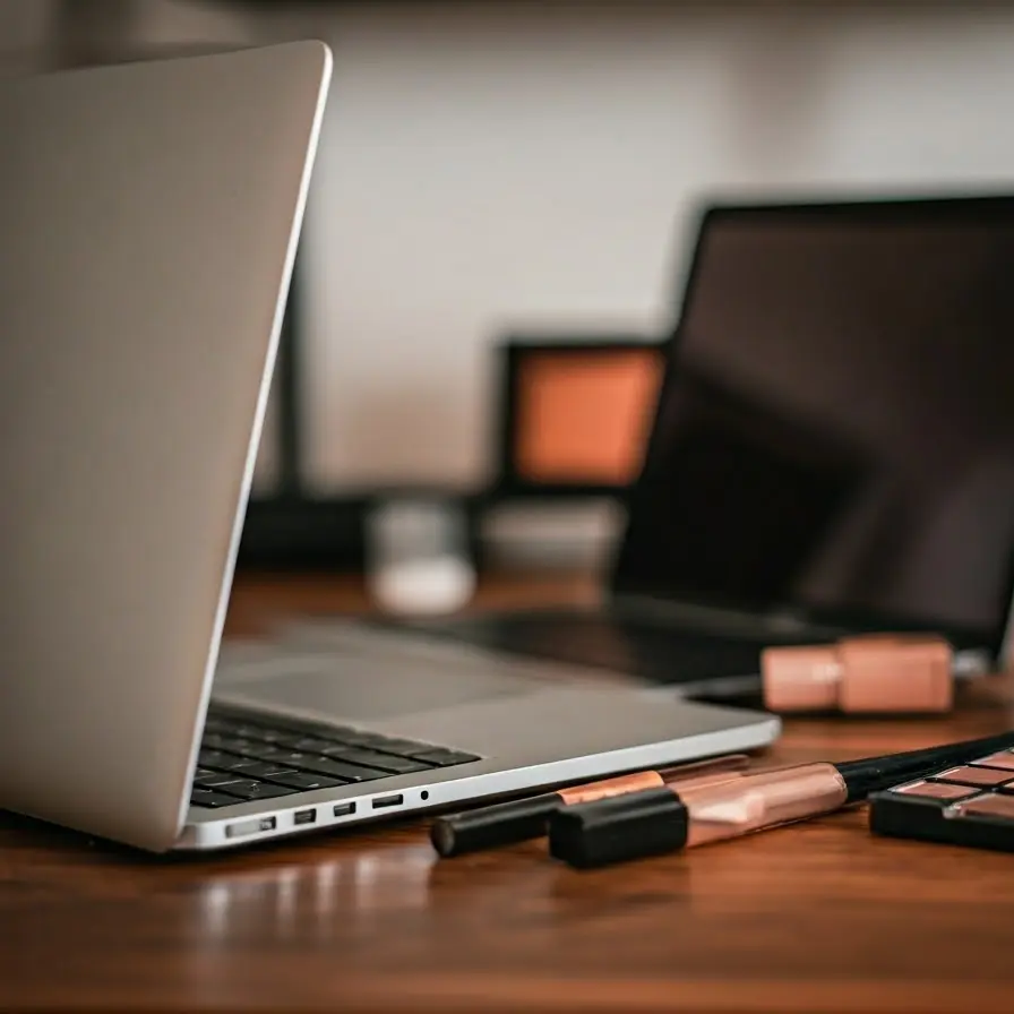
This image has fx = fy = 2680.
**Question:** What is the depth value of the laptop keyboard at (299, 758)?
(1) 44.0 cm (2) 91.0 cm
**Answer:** (2)

